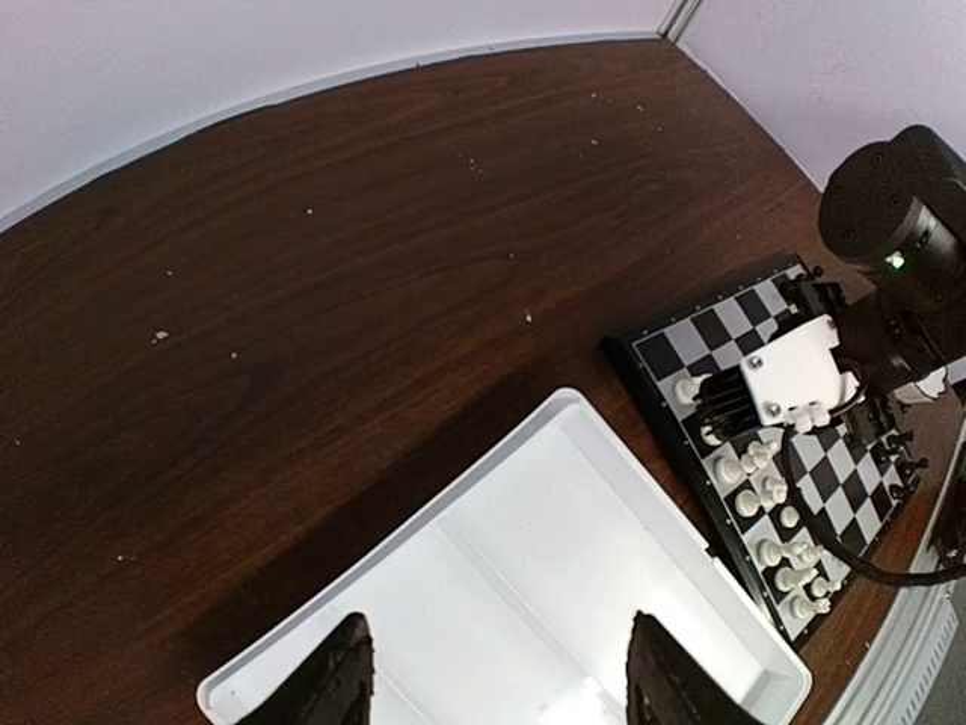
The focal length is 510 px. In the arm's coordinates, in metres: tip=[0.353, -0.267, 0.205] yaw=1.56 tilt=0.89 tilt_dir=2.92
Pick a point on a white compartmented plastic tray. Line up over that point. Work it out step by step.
White compartmented plastic tray: at (501, 597)
Spot straight below the gripper: (417, 613)
Error right in the picture ≈ 0.049 m
Error up in the picture ≈ 0.011 m
Picture right, in the arm's axes = (cos(yaw), sin(yaw)) = (cos(1.56), sin(1.56)) = (0.011, 1.000)
Picture up, in the arm's axes = (-sin(yaw), cos(yaw)) = (-1.000, 0.011)
Move = error right × picture right + error up × picture up = 0.049 × (0.011, 1.000) + 0.011 × (-1.000, 0.011) = (-0.010, 0.049) m
Goal = tip + move = (0.353, -0.267) + (-0.010, 0.049) = (0.343, -0.218) m
Distance to move = √((-0.010)² + 0.049²) = 0.050 m
Lined up already (within 0.02 m)? 0.050 ≥ 0.02, so no
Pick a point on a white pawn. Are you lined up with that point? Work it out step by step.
White pawn: at (803, 607)
Spot straight below the gripper: (417, 613)
Error right in the picture ≈ 0.272 m
Error up in the picture ≈ -0.015 m
Picture right, in the arm's axes = (cos(yaw), sin(yaw)) = (cos(1.56), sin(1.56)) = (0.011, 1.000)
Picture up, in the arm's axes = (-sin(yaw), cos(yaw)) = (-1.000, 0.011)
Move = error right × picture right + error up × picture up = 0.272 × (0.011, 1.000) + (-0.015) × (-1.000, 0.011) = (0.018, 0.272) m
Goal = tip + move = (0.353, -0.267) + (0.018, 0.272) = (0.371, 0.005) m
Distance to move = √(0.018² + 0.272²) = 0.273 m
Lined up (within 0.02 m)? 0.273 ≥ 0.02, so no
